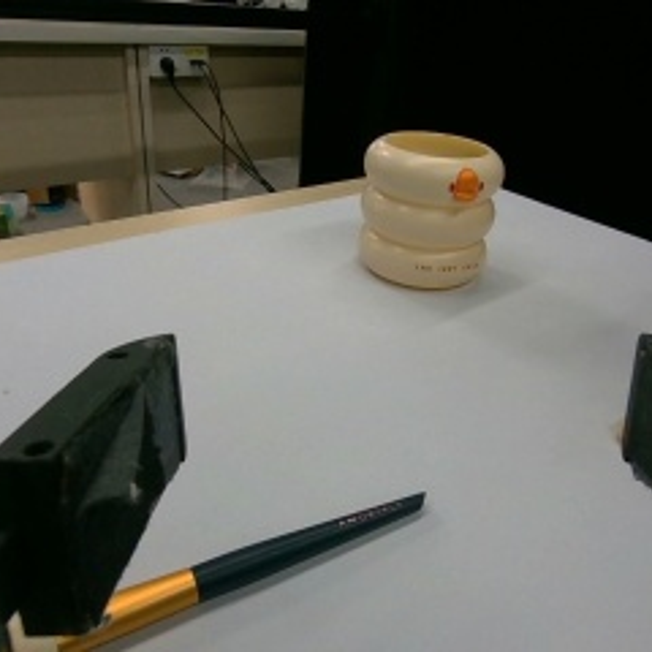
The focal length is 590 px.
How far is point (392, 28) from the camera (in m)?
1.23
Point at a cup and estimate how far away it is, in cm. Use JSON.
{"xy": [436, 172], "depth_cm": 39.8}
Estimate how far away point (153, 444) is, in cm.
7.8
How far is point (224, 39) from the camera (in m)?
1.65
